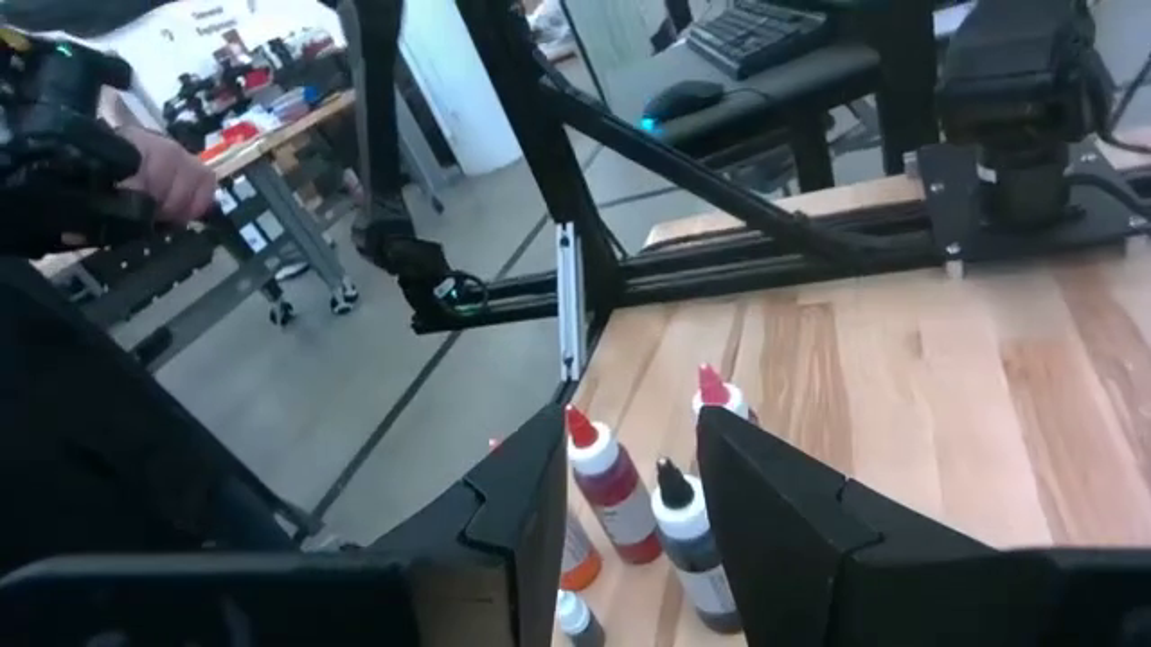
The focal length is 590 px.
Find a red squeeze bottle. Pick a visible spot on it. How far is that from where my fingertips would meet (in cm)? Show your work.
Where the fingertips would meet: pixel (633, 427), depth ≈ 10.9 cm
Red squeeze bottle: pixel (614, 487), depth ≈ 32.8 cm
Forward = object depth - fingertip depth = 32.8 - 10.9 = 21.9 cm
Right of the fingertips ≈ 1.0 cm
Down from the fingertips ≈ 7.2 cm
Distance = √(forward² + right² + down²) = √(21.9² + 1.0² + 7.2²) = 23.1 cm
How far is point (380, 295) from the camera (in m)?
3.426
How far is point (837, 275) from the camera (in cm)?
51.1
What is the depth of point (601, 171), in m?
3.503
